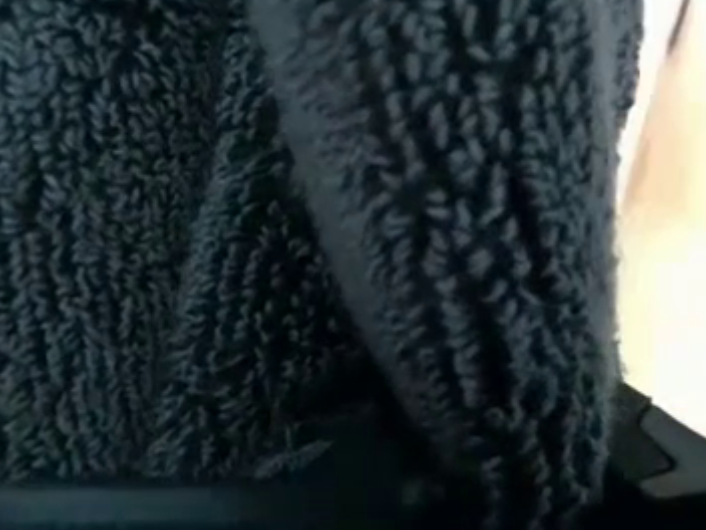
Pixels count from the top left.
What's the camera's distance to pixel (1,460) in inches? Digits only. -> 5.3
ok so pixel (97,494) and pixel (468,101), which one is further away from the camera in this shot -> pixel (468,101)
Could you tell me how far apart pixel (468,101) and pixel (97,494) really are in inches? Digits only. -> 2.1
